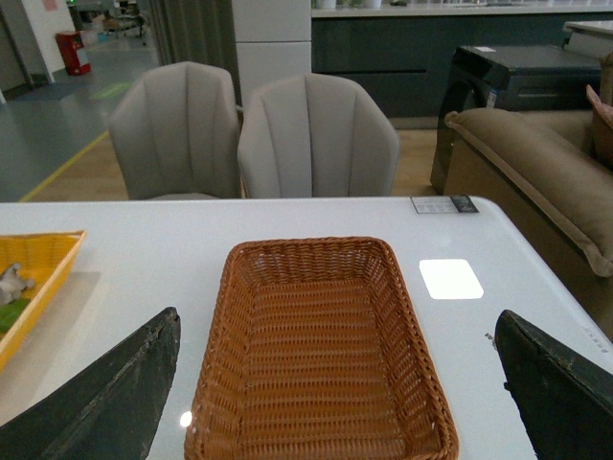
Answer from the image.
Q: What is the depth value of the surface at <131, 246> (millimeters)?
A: Approx. 702 millimeters
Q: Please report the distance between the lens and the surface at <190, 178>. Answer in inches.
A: Approx. 57.5 inches
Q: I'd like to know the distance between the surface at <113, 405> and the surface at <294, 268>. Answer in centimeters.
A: Approx. 52.0 centimeters
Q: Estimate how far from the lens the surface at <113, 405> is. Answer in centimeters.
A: Approx. 7.0 centimeters
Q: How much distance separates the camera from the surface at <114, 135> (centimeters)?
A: Approx. 129.7 centimeters
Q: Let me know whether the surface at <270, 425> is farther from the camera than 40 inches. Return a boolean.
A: False
